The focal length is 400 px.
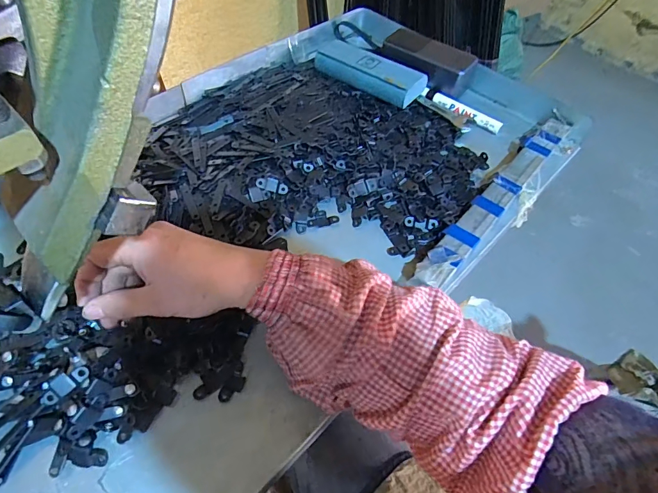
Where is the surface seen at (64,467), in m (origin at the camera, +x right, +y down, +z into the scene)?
(-0.191, 0.160, 0.284)

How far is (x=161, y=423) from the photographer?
306 mm

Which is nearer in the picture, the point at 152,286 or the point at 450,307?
the point at 152,286

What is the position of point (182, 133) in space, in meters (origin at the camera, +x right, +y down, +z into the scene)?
(-0.183, -0.141, 0.494)

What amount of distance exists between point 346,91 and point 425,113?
0.376 ft

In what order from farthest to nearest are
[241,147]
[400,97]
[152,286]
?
[400,97], [241,147], [152,286]

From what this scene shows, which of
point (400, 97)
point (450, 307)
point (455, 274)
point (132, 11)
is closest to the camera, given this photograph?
point (132, 11)

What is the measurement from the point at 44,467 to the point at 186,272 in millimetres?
176

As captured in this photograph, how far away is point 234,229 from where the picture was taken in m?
0.396

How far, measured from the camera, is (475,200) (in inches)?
17.47

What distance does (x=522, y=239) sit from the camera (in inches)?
70.04

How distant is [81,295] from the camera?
0.286m

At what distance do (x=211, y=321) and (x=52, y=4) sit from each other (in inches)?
9.84

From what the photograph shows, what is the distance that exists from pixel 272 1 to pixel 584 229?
4.707 feet

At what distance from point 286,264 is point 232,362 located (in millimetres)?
109

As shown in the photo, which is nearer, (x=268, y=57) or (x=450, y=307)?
(x=450, y=307)

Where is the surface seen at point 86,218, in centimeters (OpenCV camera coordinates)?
(-10.8, -1.2, 17.6)

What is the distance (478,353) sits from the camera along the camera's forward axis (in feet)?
0.962

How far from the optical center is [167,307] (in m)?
0.277

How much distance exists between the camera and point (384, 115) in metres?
0.540

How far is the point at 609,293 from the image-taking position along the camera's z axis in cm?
164.3

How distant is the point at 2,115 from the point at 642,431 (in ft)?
1.127

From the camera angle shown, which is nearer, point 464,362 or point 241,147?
point 464,362
